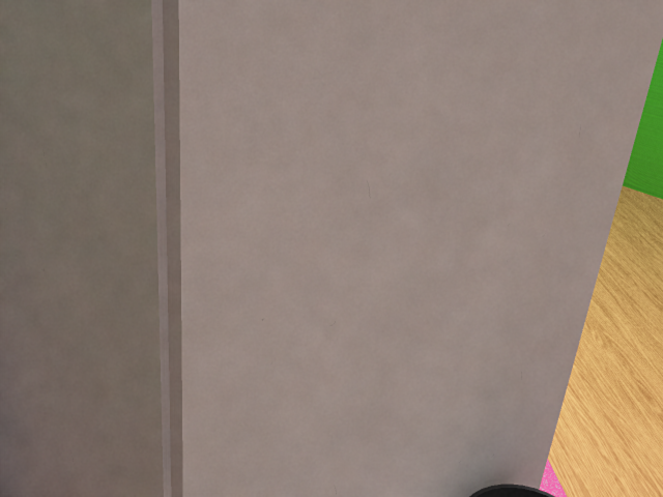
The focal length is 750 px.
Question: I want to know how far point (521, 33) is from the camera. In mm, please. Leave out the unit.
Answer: 326

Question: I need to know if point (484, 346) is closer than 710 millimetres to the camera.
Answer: Yep

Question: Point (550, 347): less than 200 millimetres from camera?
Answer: Nope

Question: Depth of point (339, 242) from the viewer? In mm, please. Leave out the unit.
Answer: 297

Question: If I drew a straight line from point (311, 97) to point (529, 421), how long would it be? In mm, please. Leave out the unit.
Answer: 332

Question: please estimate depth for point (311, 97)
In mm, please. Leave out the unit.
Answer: 257

